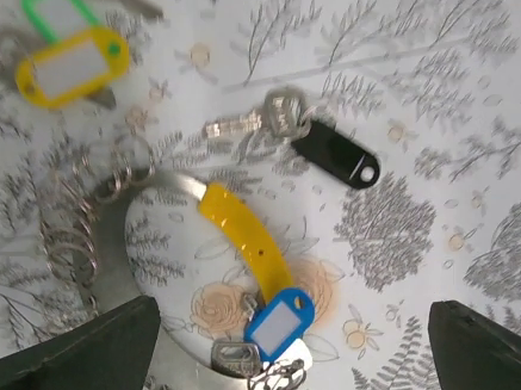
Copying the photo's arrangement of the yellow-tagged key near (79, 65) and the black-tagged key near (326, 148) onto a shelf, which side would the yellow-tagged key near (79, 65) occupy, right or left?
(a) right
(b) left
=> (b) left
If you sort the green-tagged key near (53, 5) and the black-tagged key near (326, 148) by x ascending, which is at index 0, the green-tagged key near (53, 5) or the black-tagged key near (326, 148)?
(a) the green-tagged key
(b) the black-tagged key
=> (a) the green-tagged key
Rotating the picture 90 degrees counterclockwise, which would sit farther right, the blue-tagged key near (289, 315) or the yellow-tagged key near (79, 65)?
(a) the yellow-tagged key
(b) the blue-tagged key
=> (b) the blue-tagged key
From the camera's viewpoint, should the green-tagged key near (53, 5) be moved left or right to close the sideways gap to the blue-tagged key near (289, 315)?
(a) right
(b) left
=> (a) right
